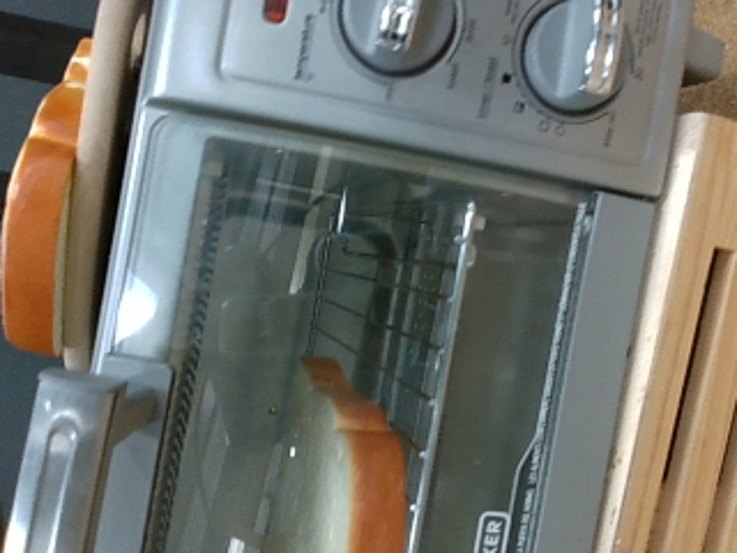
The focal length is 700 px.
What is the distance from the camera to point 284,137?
0.760 feet

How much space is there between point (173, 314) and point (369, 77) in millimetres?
101

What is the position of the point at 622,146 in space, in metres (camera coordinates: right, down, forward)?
(0.083, -0.044, 0.244)

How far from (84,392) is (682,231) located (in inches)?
7.77

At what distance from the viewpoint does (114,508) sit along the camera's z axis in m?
0.227

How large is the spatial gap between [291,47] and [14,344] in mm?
174

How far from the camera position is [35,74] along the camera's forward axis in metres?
0.363

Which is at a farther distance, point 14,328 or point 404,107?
point 14,328

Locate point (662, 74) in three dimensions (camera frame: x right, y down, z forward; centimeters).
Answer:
(9.8, -6.9, 24.6)

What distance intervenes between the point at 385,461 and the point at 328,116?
0.122 metres

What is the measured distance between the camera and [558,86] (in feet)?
0.756

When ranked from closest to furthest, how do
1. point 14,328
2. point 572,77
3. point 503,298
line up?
1. point 572,77
2. point 503,298
3. point 14,328

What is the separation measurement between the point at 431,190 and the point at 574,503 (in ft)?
0.400

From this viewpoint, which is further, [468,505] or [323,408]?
[323,408]

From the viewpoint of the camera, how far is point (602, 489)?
0.251 m

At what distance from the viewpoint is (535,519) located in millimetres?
251

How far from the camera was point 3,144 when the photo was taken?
1.179ft

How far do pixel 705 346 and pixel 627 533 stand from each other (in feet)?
0.237

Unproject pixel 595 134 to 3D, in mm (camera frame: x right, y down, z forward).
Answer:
(73, -48, 241)

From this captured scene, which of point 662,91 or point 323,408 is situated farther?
point 323,408

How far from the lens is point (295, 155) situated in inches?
9.28

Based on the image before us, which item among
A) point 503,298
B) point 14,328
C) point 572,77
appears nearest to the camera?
point 572,77

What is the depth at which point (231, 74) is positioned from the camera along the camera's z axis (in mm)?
226
